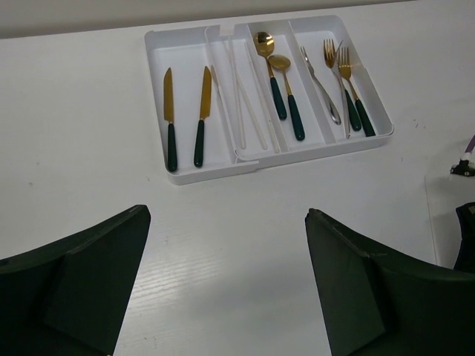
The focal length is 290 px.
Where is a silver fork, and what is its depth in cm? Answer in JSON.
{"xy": [332, 109], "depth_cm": 50.5}
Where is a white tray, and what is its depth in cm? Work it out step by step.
Pixel: (185, 50)
Edges: (157, 110), (365, 70)
Size in the image = √((365 - 157)² + (110 - 70)²) = 212 px
Real size ≈ 36.9 cm
Distance = focal length × real size / size in the image = 290 × 36.9 / 212 = 50.5 cm
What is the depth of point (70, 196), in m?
0.420
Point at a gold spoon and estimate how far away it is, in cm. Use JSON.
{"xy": [277, 61], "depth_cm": 52.4}
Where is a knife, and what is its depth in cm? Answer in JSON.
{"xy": [172, 161], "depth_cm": 44.4}
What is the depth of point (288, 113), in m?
0.496
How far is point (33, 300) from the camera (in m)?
0.068
